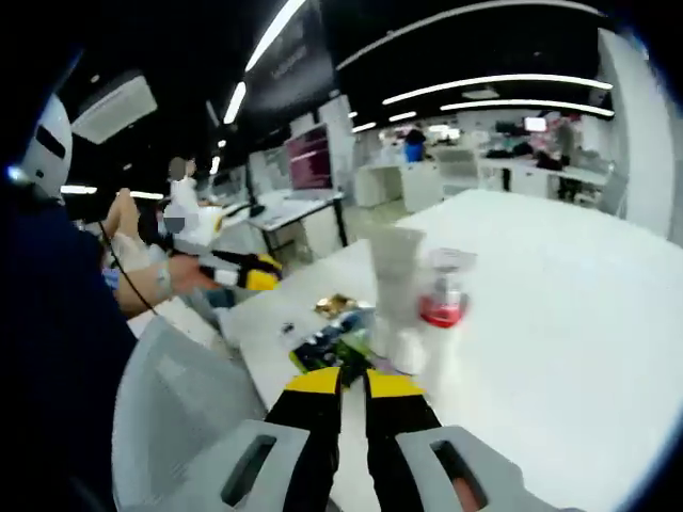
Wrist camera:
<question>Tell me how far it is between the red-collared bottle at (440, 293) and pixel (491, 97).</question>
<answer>5519 millimeters</answer>
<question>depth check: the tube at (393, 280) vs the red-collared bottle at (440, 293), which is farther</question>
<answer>The tube</answer>
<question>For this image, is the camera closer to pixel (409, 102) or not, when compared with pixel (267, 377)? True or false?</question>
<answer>False</answer>
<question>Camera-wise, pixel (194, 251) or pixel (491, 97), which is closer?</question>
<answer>Pixel (194, 251)</answer>
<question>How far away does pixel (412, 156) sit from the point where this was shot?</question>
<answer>2760 millimeters</answer>
